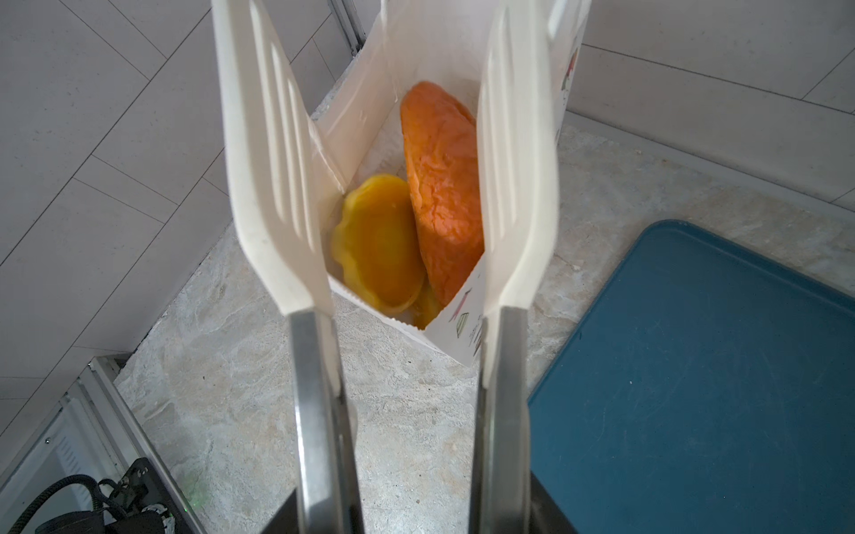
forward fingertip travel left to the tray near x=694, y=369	17 cm
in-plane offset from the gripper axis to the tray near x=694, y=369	right: 29 cm, down: 12 cm
